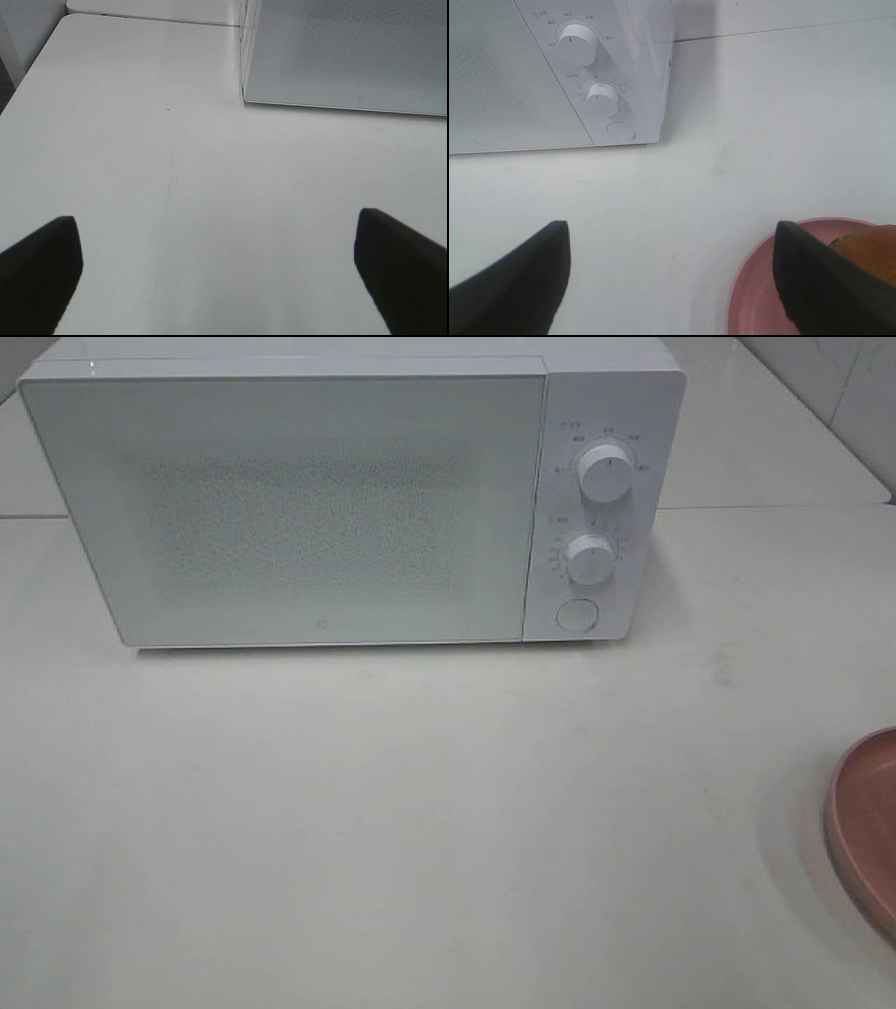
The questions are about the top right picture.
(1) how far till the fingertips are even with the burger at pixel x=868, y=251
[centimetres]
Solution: ~11.6 cm
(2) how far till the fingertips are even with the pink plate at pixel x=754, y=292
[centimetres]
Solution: ~17.1 cm
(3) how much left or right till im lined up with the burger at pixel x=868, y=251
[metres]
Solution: 0.149 m right
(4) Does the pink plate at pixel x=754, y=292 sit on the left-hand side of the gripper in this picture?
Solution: nope
